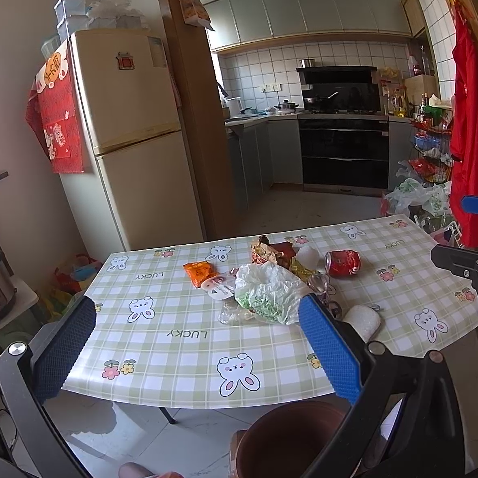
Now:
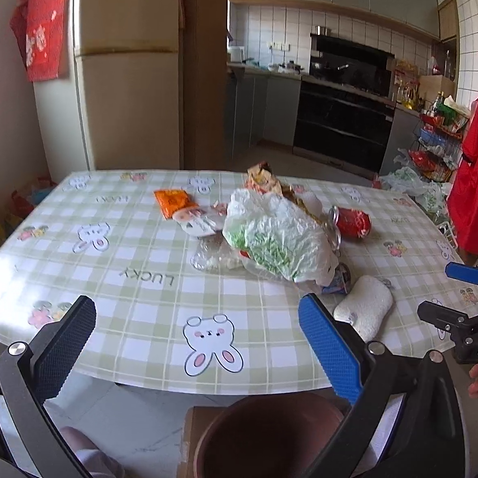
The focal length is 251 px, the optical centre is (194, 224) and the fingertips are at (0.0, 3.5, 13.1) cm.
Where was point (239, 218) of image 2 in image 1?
[243, 288]
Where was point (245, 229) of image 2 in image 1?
[248, 295]
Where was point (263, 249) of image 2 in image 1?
[262, 307]
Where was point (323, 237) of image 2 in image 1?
[305, 290]
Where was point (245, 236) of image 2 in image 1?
[249, 300]
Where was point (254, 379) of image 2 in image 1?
[268, 393]
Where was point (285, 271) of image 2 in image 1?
[279, 318]
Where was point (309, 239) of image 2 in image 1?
[293, 294]
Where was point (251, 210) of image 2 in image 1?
[250, 282]
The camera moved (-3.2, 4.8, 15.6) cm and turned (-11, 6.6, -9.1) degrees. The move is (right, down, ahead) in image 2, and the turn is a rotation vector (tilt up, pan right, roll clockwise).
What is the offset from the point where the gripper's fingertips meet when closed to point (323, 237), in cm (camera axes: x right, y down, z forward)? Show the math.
In image 1: (305, 290)
Lens distortion: large, but it has little effect on this depth
Corrected for the turn = (305, 290) rotated by (11, -6.6, 9.1) degrees = (262, 252)
Parallax in x = 262 - 323 = -61 px
Pixels from centre = 262 - 194 = 68 px
Depth = (focal length · move right - pixels from centre · move ahead) / parallax = (251 · (-3.2) - 68 · 15.6) / (-61) = (-803.2 - 1060.8) / (-61) = -1864 / (-61) = 30.6 cm
Right of the camera ≈ 17.4 cm
Down from the camera ≈ 1.7 cm
Offset = (right, down, depth) - fingertips = (17.4, 1.7, 30.6) - (0.0, 3.5, 13.1) = (17.4, -1.8, 17.5) cm
Between the fingers? no
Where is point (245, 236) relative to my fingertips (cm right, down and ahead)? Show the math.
In image 1: (249, 300)
Lens distortion: small
Corrected for the turn = (249, 300) rotated by (11, -6.6, 9.1) degrees = (210, 254)
Parallax in x = 210 - 245 = -35 px
Pixels from centre = 210 - 194 = 16 px
Depth = (focal length · move right - pixels from centre · move ahead) / parallax = (251 · (-3.2) - 16 · 15.6) / (-35) = (-803.2 - 249.6) / (-35) = -1052.8 / (-35) = 30.1 cm
Right of the camera = (x - centre x) · depth / focal length = (245 - 194) · 30.1 / 251 = 6.1 cm
Down from the camera = (y - centre y) · depth / focal length = (236 - 224) · 30.1 / 251 = 1.4 cm
Offset = (right, down, depth) - fingertips = (6.1, 1.4, 30.1) - (0.0, 3.5, 13.1) = (6.1, -2.1, 17.0) cm
Between the fingers? no
